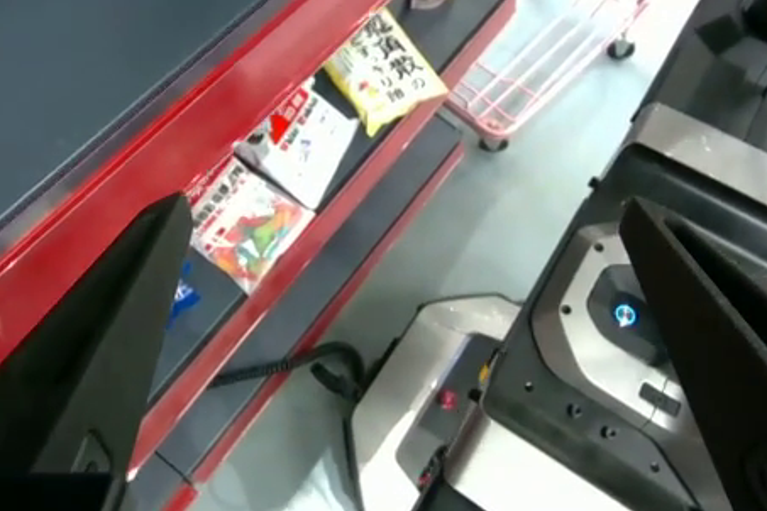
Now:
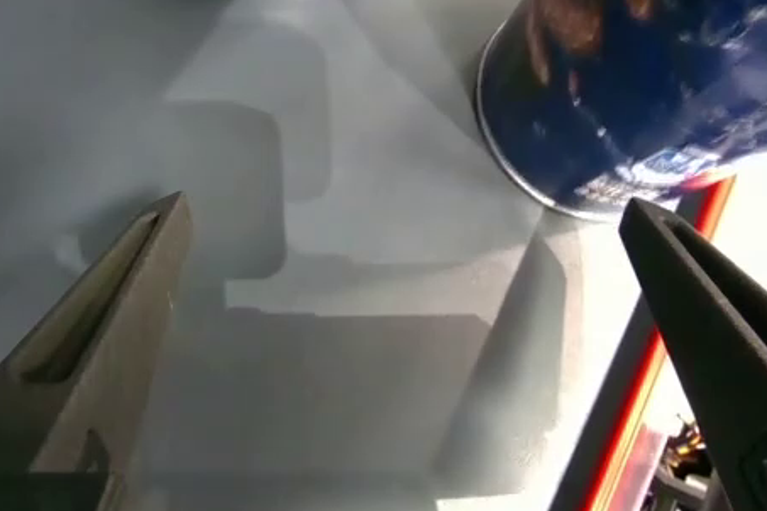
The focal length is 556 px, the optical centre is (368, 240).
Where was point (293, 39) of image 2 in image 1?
out of view
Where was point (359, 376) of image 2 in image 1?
out of view
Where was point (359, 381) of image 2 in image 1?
out of view
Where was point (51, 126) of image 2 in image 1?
out of view
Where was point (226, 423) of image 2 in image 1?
out of view
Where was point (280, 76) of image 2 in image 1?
out of view
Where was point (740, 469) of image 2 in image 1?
on the gripper
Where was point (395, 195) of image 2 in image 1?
out of view
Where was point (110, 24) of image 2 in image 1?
out of view
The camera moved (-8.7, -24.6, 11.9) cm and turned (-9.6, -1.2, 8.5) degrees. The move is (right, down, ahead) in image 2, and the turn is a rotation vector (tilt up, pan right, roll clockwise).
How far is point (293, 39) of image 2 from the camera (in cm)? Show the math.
Match in image 1: out of view, so can't triangulate
Estimated depth ≈ 15.6 cm
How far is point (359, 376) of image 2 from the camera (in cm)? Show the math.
Match in image 1: out of view, so can't triangulate
Estimated depth ≈ 13.6 cm
